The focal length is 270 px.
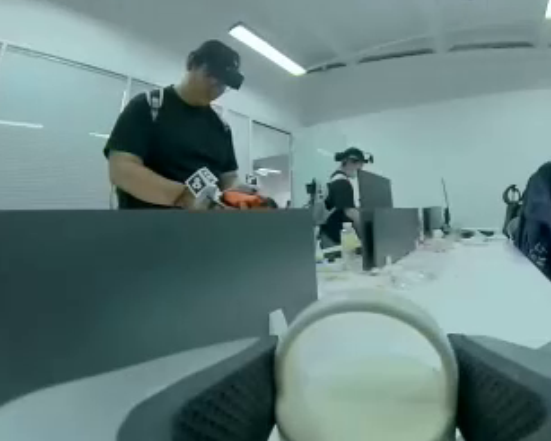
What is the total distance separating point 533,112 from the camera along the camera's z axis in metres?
2.155

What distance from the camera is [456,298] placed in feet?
1.820

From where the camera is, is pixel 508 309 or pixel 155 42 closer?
pixel 508 309

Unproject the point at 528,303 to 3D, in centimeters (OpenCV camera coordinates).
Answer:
(53.8, 19.8, 41.2)

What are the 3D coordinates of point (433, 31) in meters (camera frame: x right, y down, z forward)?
(1.767, -2.348, 2.466)

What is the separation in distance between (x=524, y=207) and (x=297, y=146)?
366.2 cm

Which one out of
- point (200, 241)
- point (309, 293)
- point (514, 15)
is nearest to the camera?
point (200, 241)

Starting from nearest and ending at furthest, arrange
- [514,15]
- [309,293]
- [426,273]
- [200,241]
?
[200,241]
[309,293]
[426,273]
[514,15]

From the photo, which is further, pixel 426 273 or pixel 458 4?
pixel 458 4

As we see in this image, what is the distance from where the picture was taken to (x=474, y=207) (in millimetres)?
2680

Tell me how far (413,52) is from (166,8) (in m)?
3.215

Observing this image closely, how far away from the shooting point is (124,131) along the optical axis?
0.934 meters

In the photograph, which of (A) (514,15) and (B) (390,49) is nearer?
(A) (514,15)

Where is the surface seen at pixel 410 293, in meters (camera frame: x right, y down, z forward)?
(0.355, 0.205, 0.659)

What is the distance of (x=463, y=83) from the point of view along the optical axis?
2.710 metres

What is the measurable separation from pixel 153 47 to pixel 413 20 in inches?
117.49

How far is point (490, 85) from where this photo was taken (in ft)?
8.156

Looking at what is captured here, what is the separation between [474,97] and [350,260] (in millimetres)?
3157

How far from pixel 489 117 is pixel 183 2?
3.852 meters

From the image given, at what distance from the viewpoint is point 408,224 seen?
49.34 inches

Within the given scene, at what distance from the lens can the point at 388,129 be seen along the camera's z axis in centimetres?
338.5

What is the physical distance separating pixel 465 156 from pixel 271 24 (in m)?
3.043

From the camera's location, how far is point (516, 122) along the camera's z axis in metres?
2.314
